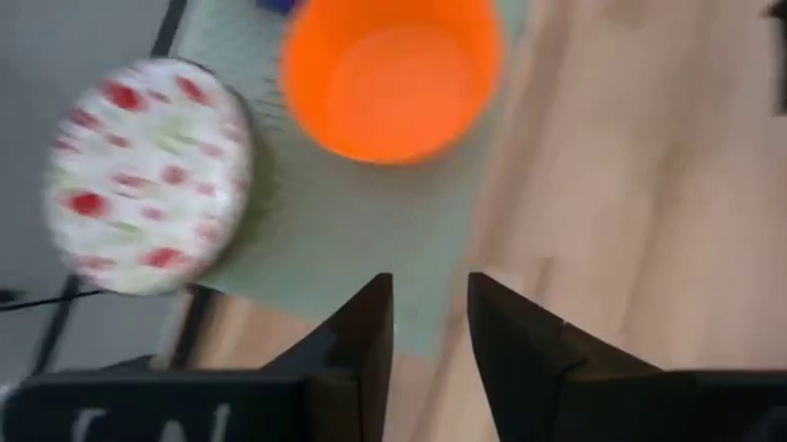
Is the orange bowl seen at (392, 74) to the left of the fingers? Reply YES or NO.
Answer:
YES.
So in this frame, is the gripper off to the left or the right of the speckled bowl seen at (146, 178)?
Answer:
right
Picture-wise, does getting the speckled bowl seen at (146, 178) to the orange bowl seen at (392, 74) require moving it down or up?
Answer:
up
